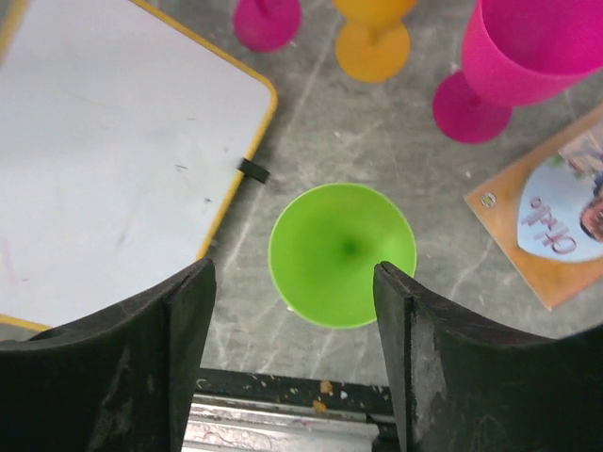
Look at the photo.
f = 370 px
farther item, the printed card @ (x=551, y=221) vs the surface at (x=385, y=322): the printed card @ (x=551, y=221)
